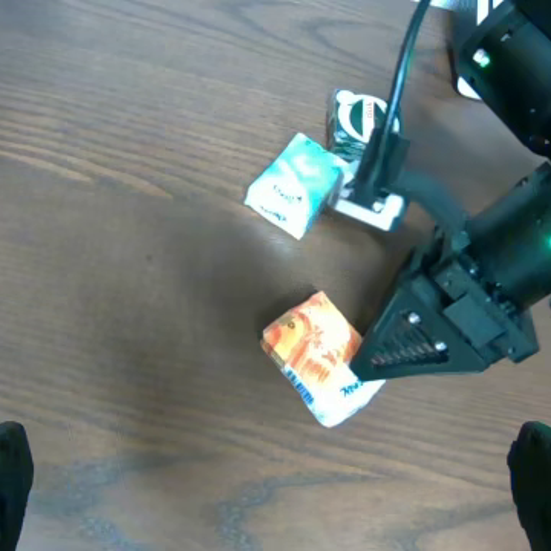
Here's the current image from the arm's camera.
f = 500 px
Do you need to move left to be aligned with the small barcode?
No
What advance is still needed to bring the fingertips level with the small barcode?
189 millimetres
